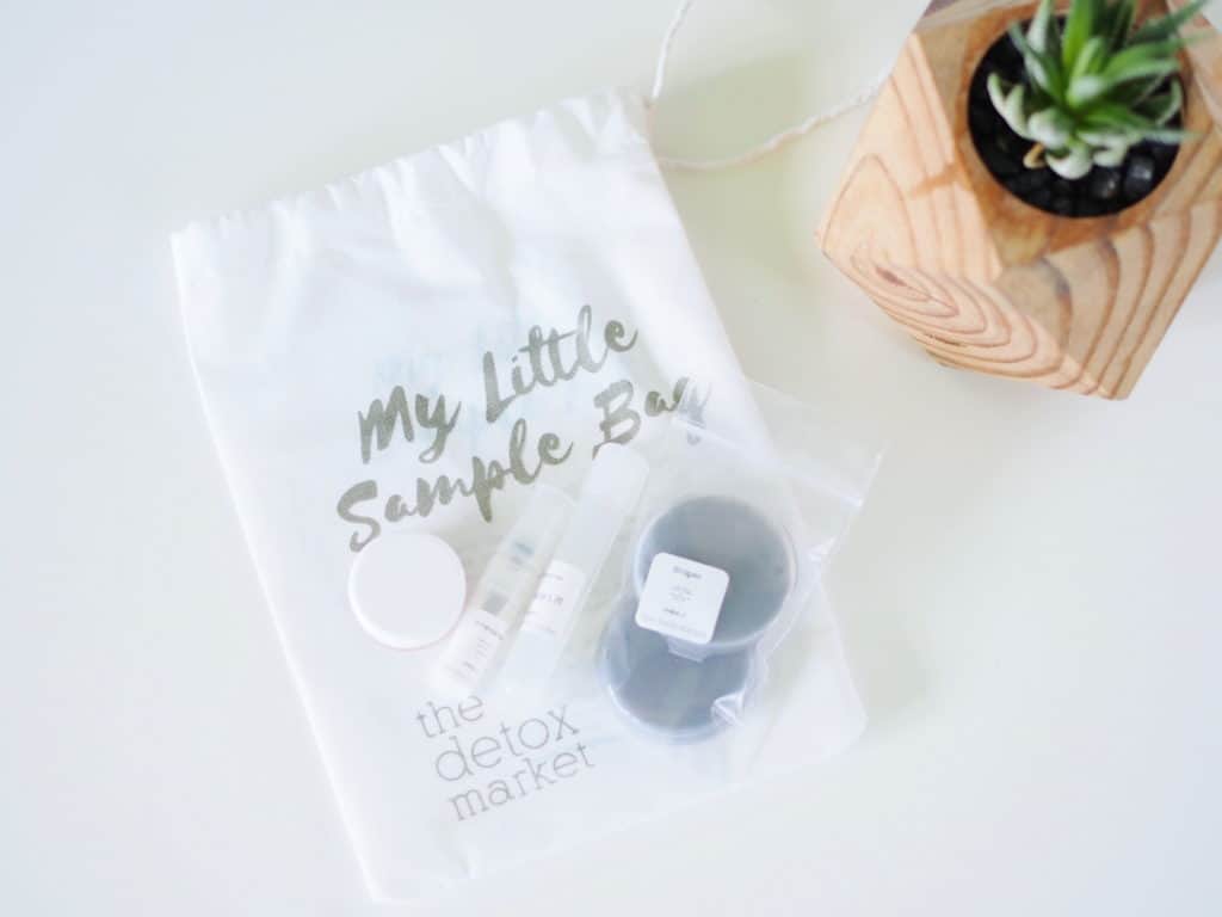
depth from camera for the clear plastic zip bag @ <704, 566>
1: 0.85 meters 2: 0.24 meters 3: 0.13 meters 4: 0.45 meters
4

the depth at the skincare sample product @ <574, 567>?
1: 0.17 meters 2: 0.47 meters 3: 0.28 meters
2

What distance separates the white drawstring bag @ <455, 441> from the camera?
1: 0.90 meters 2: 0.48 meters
2

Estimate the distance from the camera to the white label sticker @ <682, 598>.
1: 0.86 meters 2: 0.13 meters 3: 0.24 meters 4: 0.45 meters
4

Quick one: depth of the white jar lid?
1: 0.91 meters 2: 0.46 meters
2

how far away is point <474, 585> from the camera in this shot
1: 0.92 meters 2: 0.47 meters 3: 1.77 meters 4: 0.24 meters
2

